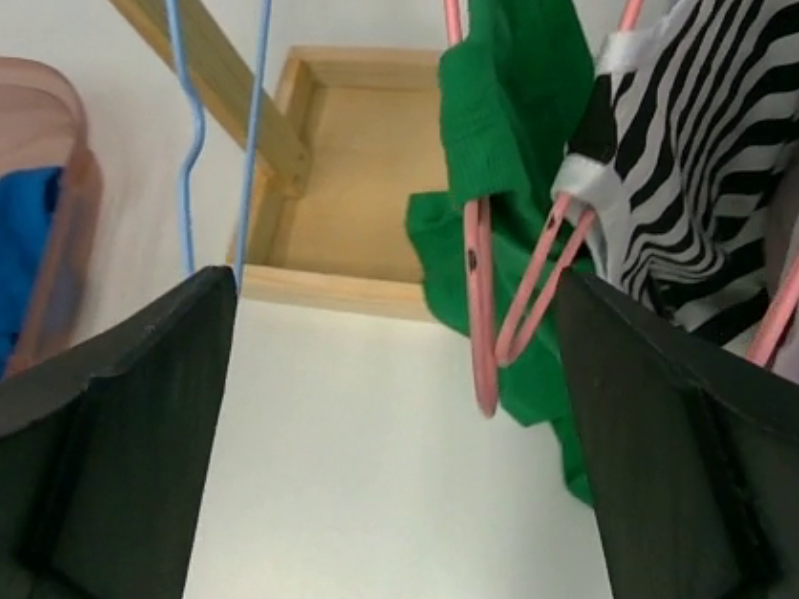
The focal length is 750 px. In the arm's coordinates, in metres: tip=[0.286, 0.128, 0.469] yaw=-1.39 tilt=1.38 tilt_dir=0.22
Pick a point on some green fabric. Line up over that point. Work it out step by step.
Green fabric: pixel (518, 136)
Where the gripper would land: (522, 515)
Gap right in the picture ≈ 0.027 m
Gap up in the picture ≈ 0.071 m
Picture right, in the arm's axes = (cos(yaw), sin(yaw)) = (cos(-1.39), sin(-1.39)) = (0.180, -0.984)
Picture up, in the arm's axes = (-sin(yaw), cos(yaw)) = (0.984, 0.180)
Move = gap right × picture right + gap up × picture up = 0.027 × (0.180, -0.984) + 0.071 × (0.984, 0.180) = (0.075, -0.014) m
New position = tip + move = (0.286, 0.128) + (0.075, -0.014) = (0.361, 0.114) m
Length of the move = √(0.075² + (-0.014)²) = 0.076 m
Already lined up (within 0.02 m)? 0.076 ≥ 0.02, so no
